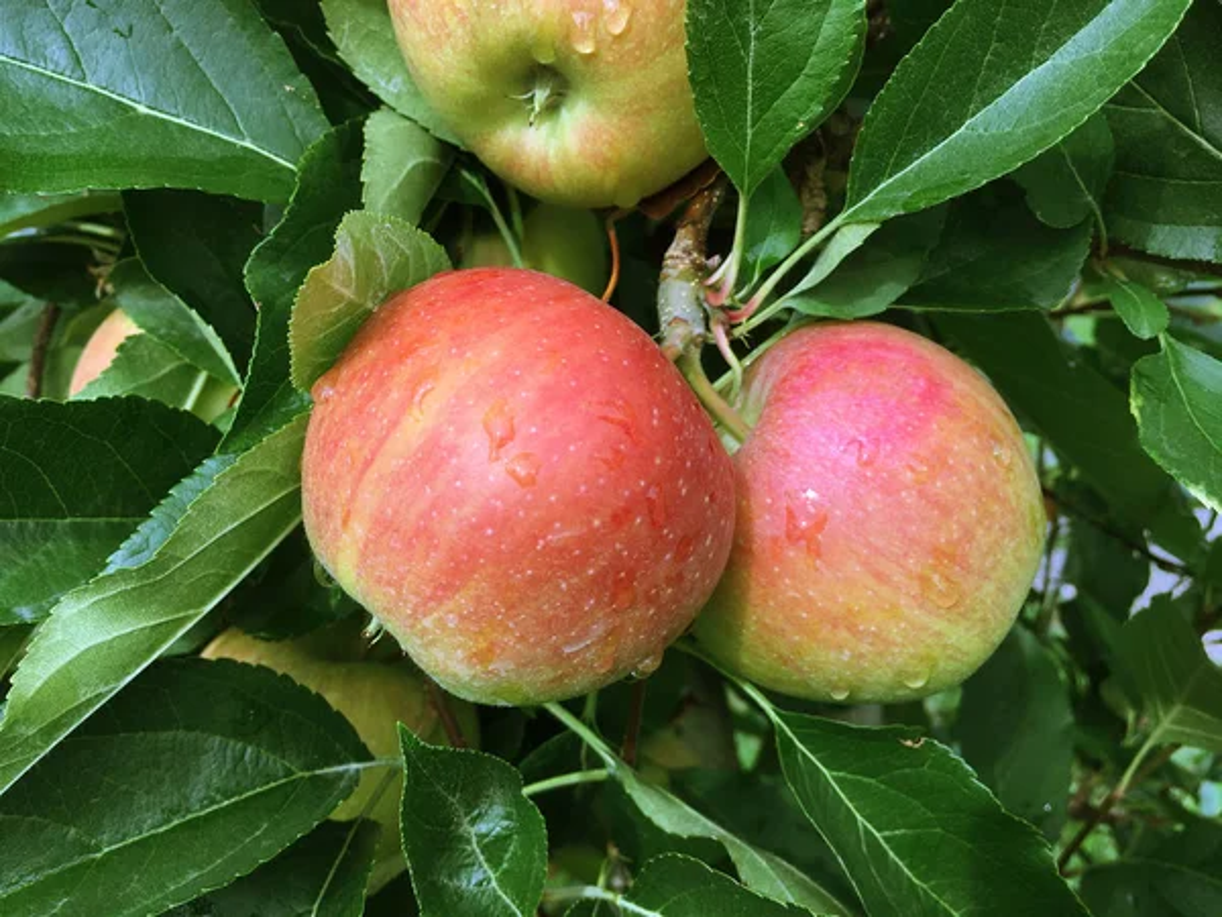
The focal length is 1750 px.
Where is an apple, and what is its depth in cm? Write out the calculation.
Location: (514, 488)
Endpoints: (367, 325), (664, 646)
Span in the image = sqrt((664 - 367)^2 + (646 - 325)^2) = 437 px
Real span ≈ 7.2 cm
Depth = focal length * real span / span in the image = 1750 * 7.2 / 437 = 28.8 cm
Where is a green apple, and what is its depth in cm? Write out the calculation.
Location: (361, 708)
Endpoints: (302, 638), (406, 865)
Span in the image = sqrt((406 - 302)^2 + (865 - 638)^2) = 250 px
Real span ≈ 5.4 cm
Depth = focal length * real span / span in the image = 1750 * 5.4 / 250 = 37.8 cm
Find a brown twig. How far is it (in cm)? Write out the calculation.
Location: (1111, 805)
Endpoints: (1058, 869), (1170, 746)
Span in the image = sqrt((1170 - 1058)^2 + (869 - 746)^2) = 166 px
Real span ≈ 4.6 cm
Depth = focal length * real span / span in the image = 1750 * 4.6 / 166 = 48.5 cm
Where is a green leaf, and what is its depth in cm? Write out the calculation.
Location: (290, 276)
Endpoints: (241, 447), (339, 129)
Span in the image = sqrt((339 - 241)^2 + (447 - 129)^2) = 333 px
Real span ≈ 5.9 cm
Depth = focal length * real span / span in the image = 1750 * 5.9 / 333 = 31.0 cm
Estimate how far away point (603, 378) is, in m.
0.287
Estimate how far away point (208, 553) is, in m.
0.305
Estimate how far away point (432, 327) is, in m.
0.294
